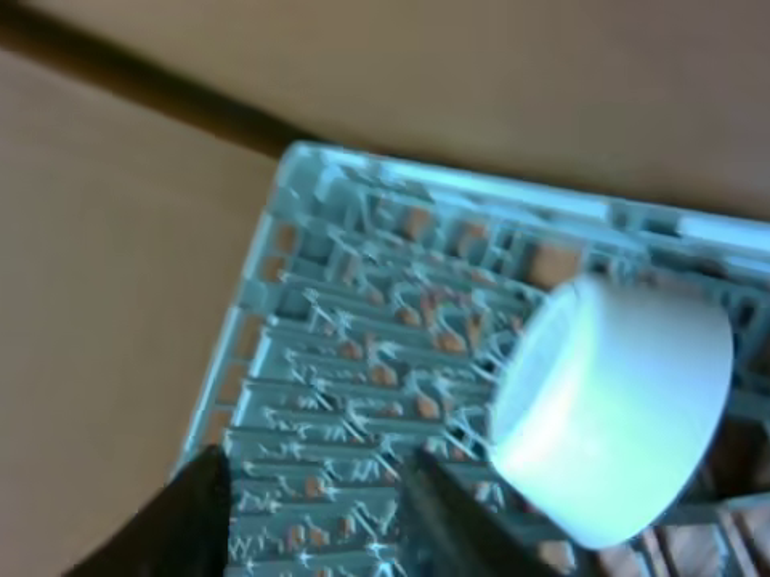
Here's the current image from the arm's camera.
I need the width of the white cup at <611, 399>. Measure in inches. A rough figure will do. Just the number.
4

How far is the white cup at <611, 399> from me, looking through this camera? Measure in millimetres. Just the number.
200

